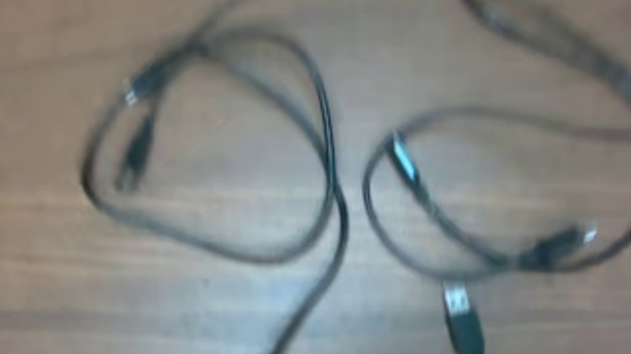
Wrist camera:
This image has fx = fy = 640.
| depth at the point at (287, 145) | 39.6 cm |
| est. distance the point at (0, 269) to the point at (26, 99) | 11.0 cm |
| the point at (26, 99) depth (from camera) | 40.8 cm |
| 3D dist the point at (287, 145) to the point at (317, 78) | 4.7 cm |
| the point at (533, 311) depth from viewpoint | 37.1 cm |
